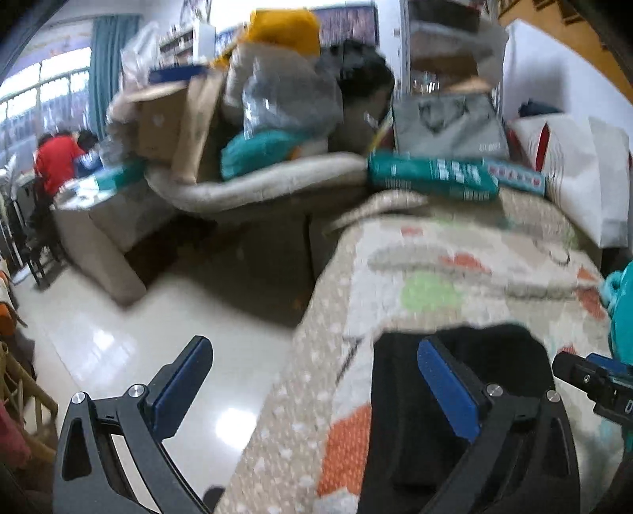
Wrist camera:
How far is pixel <175, 316> from me, looking through this camera? In cm, please. Write numbers in words. Seventy-four centimetres.
From this vantage point, how far off is pixel <334, 116>? In cm, please. Write numbers in words. Sixty-seven centimetres.
Distance between pixel <175, 316> and pixel <153, 178> please
In cm, please. Write numbers in words. Forty-nine centimetres.
Is pixel <358, 217> set back farther from the camera than pixel <153, 178>? Reply YES or NO. NO.
how far is pixel <192, 296> from pixel <338, 404> in real life
In cm, please. Write numbers in words. Seventy-eight centimetres.
How far is pixel <334, 116> to pixel <358, 217>? In cm, please. Write numbers in words. Forty-one centimetres.
